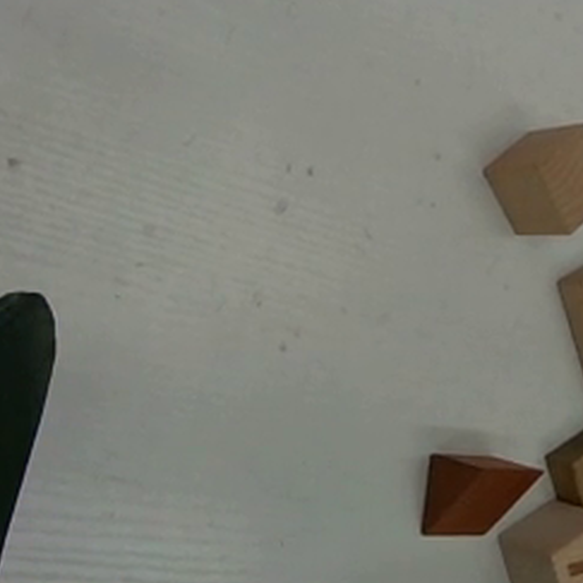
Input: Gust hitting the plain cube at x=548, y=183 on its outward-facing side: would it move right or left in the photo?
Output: left
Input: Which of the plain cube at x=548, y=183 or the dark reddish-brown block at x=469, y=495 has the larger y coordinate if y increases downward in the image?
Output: the dark reddish-brown block
